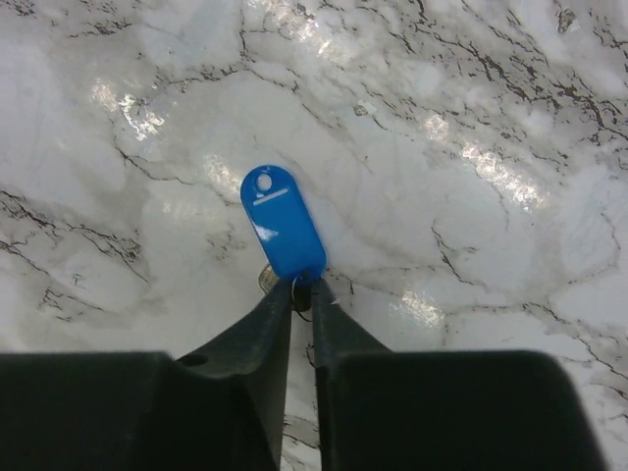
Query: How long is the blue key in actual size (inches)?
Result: 1.9
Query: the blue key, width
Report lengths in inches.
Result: 0.9
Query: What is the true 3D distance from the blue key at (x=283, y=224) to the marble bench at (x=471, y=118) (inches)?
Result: 3.0
